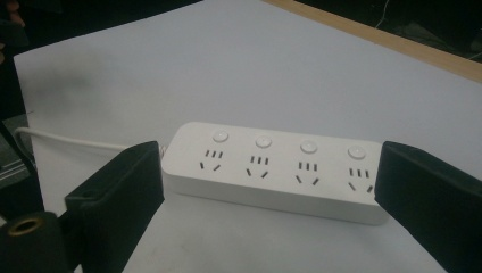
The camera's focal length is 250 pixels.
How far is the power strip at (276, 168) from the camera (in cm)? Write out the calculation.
Actual size ≈ 7.3 cm
Opposite edges: (272, 208), (281, 131)
Size in the image = √((281 - 272)² + (208 - 131)²) = 78 px
Depth = focal length · actual size / size in the image = 250 · 7.3 / 78 = 23.4 cm
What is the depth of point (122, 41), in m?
0.47
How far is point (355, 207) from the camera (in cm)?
19.2
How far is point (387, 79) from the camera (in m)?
0.35
